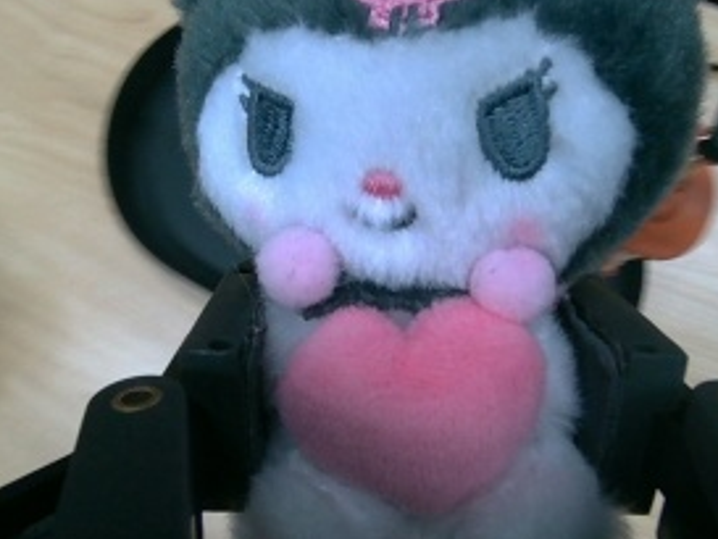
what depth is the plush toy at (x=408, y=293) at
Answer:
The plush toy at (x=408, y=293) lies at roughly 7.2 cm from the camera.
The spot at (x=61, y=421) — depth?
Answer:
The image puts the spot at (x=61, y=421) at a depth of 33.6 cm.
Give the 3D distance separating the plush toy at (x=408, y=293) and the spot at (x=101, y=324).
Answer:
Measured point to point, the plush toy at (x=408, y=293) and the spot at (x=101, y=324) are 31.2 cm apart.
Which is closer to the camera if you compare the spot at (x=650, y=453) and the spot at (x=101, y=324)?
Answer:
Between the spot at (x=650, y=453) and the spot at (x=101, y=324), the one more in the foreground is the spot at (x=650, y=453).
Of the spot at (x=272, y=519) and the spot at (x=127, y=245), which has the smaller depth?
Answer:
Between the spot at (x=272, y=519) and the spot at (x=127, y=245), the one closer to the camera is the spot at (x=272, y=519).
